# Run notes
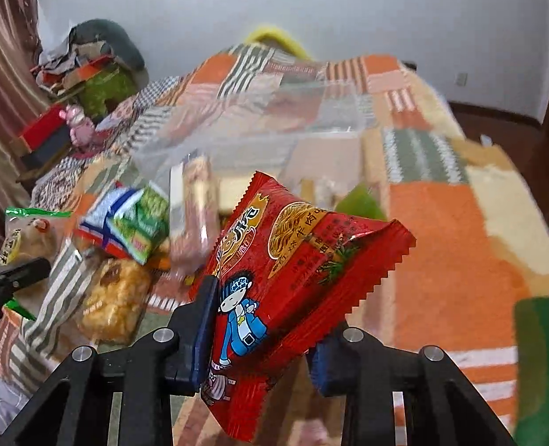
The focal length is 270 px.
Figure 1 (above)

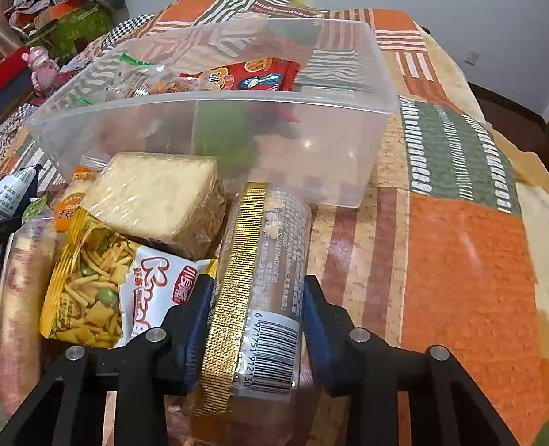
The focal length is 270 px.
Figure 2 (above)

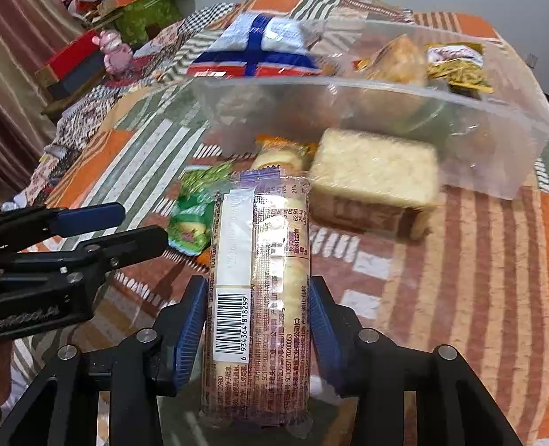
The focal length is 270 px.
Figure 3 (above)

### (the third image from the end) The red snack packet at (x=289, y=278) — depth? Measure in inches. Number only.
3.0

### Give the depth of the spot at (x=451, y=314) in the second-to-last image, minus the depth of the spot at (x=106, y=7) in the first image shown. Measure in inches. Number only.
-40.4

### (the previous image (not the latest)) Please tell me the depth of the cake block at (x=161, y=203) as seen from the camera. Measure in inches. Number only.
4.8

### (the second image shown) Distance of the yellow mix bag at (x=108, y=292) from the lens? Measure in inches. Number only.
4.0

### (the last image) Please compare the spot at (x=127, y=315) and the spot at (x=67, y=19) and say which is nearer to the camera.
spot at (x=127, y=315)

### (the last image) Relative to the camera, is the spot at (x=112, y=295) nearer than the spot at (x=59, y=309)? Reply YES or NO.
NO.

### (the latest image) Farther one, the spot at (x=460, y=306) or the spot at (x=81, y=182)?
spot at (x=81, y=182)

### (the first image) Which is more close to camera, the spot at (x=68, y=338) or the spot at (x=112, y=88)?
spot at (x=68, y=338)

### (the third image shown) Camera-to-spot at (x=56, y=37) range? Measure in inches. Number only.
38.0

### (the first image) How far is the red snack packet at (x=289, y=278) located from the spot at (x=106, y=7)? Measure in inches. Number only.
83.8

